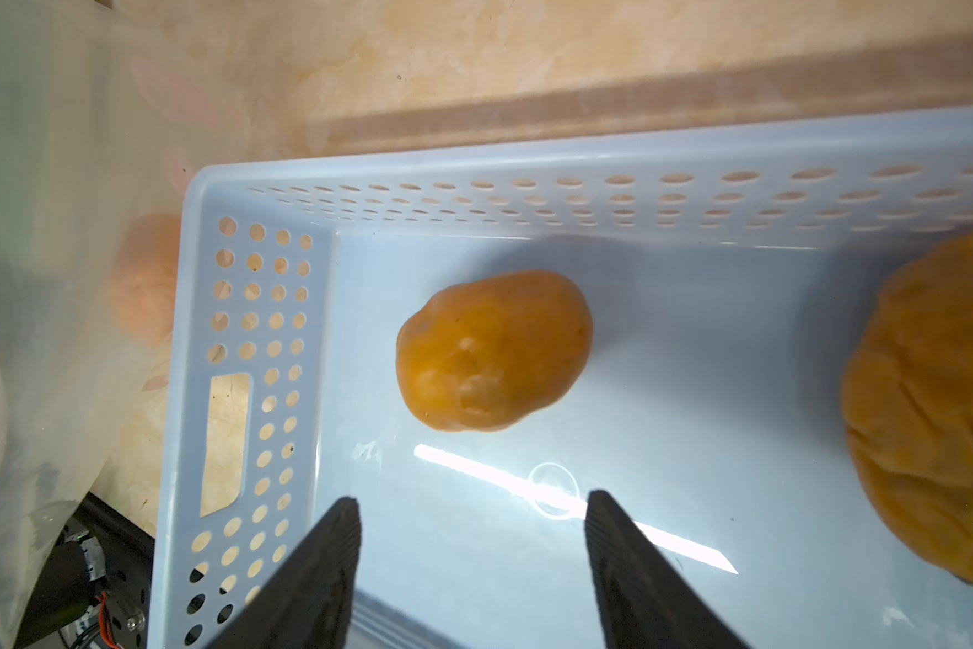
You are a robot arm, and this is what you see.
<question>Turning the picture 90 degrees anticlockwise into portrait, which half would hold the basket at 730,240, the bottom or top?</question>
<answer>top</answer>
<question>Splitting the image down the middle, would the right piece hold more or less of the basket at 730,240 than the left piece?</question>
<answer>more</answer>
